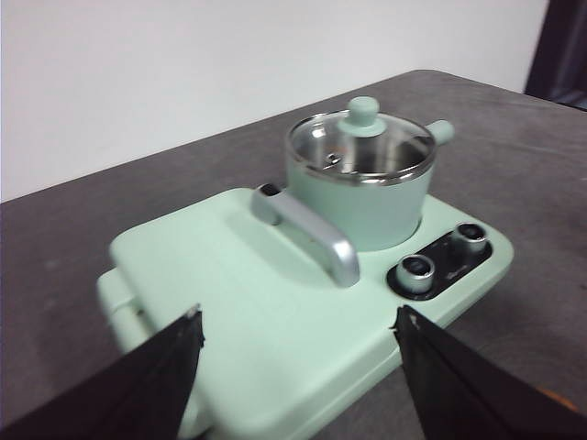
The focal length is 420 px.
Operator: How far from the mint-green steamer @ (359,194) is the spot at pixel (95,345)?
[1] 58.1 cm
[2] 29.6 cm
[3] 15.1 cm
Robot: [2]
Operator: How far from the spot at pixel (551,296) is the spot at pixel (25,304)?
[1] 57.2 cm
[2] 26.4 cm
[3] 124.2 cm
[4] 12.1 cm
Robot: [1]
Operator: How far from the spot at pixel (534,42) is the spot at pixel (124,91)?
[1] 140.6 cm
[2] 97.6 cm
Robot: [1]
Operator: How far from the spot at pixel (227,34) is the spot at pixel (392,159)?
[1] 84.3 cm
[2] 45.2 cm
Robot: [2]
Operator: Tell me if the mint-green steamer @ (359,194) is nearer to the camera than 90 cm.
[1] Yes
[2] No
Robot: [1]
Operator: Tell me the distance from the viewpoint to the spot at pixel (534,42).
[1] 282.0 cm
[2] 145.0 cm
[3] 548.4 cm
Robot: [2]
